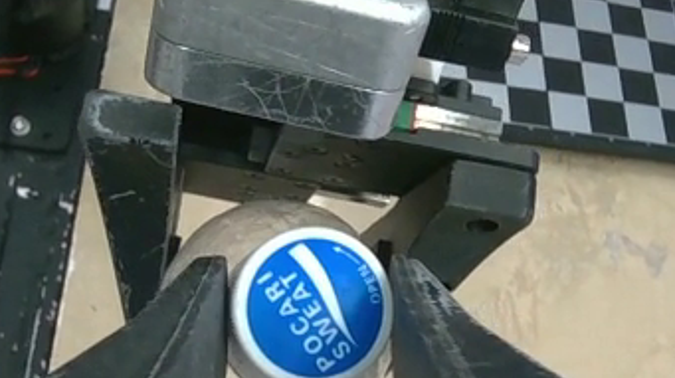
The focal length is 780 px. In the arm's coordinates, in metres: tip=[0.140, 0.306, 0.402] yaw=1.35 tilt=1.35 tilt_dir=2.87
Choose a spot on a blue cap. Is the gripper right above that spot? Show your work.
Blue cap: pixel (309, 291)
Going straight down, the gripper lands at: (311, 273)
Offset right in the picture ≈ -0.002 m
Offset up in the picture ≈ -0.008 m
Picture right, in the arm's axes = (cos(yaw), sin(yaw)) = (cos(1.35), sin(1.35)) = (0.219, 0.976)
Picture up, in the arm's axes = (-sin(yaw), cos(yaw)) = (-0.976, 0.219)
Move = offset right · picture right + offset up · picture up = -0.002 · (0.219, 0.976) + (-0.008) · (-0.976, 0.219) = (0.007, -0.004) m
Target = tip + move = (0.140, 0.306) + (0.007, -0.004) = (0.147, 0.302) m
Distance to move = √(0.007² + (-0.004)²) = 0.008 m
Lined up (within 0.02 m)? 0.008 < 0.02, so yes
